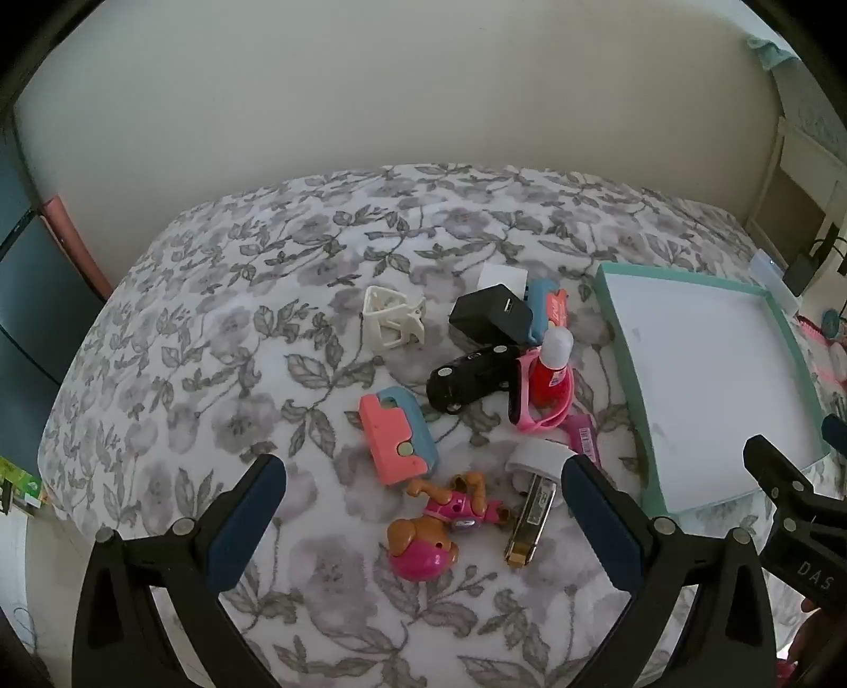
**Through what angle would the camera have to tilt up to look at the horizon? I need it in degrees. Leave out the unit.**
53

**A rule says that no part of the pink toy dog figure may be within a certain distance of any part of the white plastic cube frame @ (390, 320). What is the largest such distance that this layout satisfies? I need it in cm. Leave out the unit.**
11

